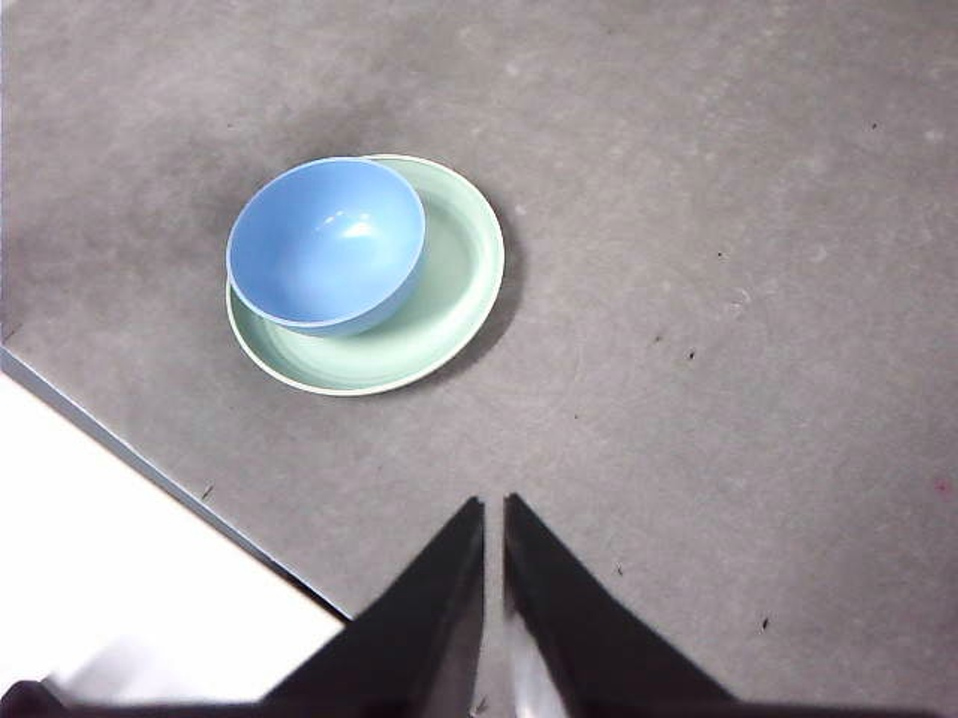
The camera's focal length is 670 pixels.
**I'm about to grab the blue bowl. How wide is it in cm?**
13.0 cm.

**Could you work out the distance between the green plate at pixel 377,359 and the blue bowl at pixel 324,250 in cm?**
10.2 cm.

